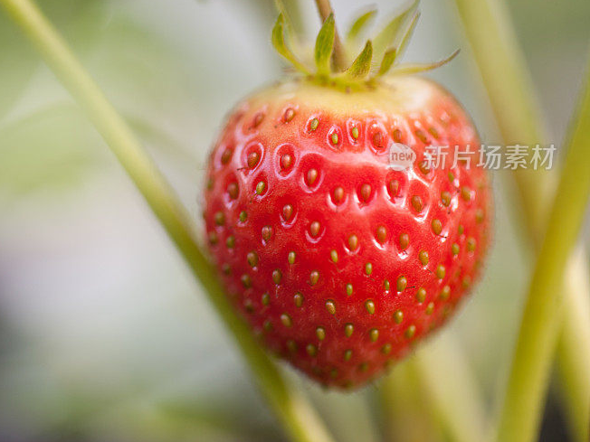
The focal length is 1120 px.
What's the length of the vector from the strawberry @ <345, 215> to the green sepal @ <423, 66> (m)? 0.020 m
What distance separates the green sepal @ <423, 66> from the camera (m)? 0.124 m
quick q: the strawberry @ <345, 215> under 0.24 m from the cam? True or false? True
